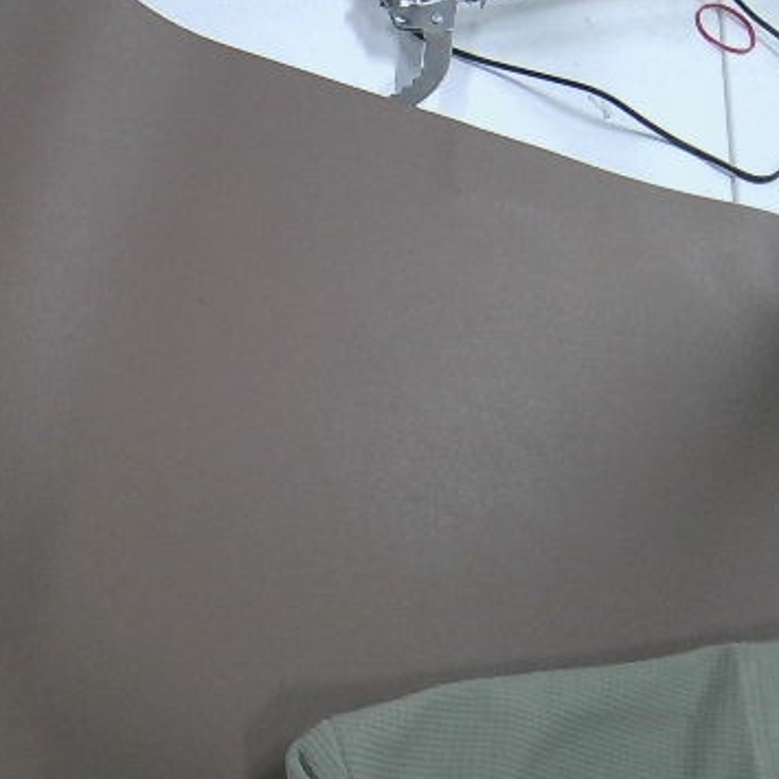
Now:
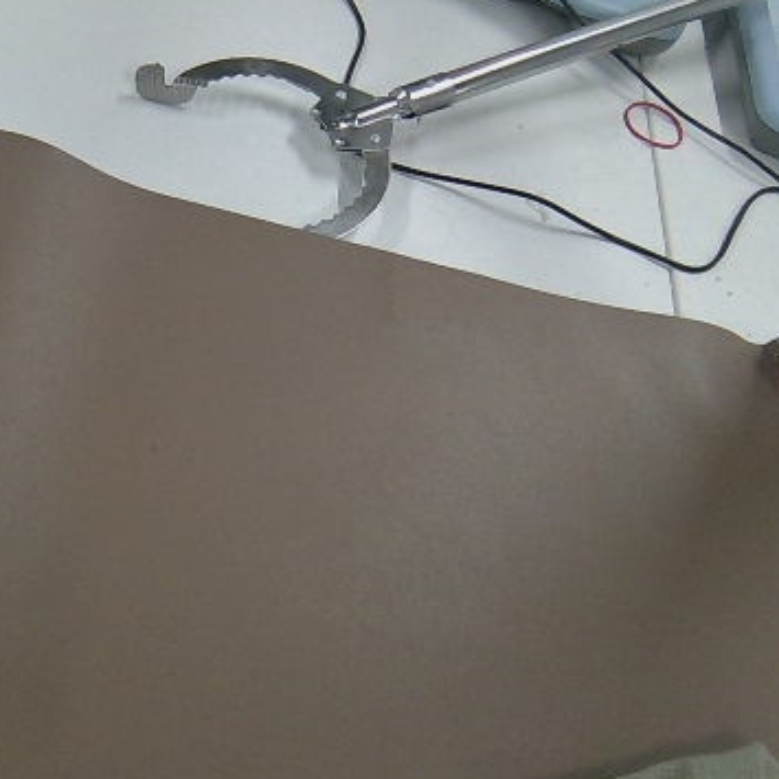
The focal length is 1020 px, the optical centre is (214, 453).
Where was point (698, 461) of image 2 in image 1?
[761, 354]
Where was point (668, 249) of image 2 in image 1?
[732, 156]
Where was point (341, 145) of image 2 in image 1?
[401, 24]
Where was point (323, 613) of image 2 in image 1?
[369, 475]
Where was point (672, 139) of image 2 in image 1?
[744, 44]
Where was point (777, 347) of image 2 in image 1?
out of view
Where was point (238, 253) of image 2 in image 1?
[297, 108]
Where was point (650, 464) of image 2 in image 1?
[712, 353]
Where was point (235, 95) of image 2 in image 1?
out of view
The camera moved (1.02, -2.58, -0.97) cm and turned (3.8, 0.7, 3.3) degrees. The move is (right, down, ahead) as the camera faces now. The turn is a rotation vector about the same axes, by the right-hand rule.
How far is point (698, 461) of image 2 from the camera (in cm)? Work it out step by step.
Match in image 1: (761, 354)
Lens distortion: small
Corrected for the turn = (761, 354) rotated by (-3.8, -0.7, -3.3) degrees = (738, 392)
Shift in y = 392 - 461 = -69 px
Pixels from centre = 392 - 453 = -61 px
Depth = (focal length * move down - pixels from centre * move ahead) / shift = (1020 * (-2.58) - (-61) * (-0.97)) / (-69) = (-2631.6 - 59.17) / (-69) = -2690.77 / (-69) = 39.0 cm
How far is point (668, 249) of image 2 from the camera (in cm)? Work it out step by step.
Match in image 1: (732, 156)
Lens distortion: small
Corrected for the turn = (732, 156) rotated by (-3.8, -0.7, -3.3) degrees = (692, 202)
Shift in y = 202 - 249 = -47 px
Pixels from centre = 202 - 453 = -251 px
Depth = (focal length * move down - pixels from centre * move ahead) / shift = (1020 * (-2.58) - (-251) * (-0.97)) / (-47) = (-2631.6 - 243.47) / (-47) = -2875.07 / (-47) = 61.2 cm
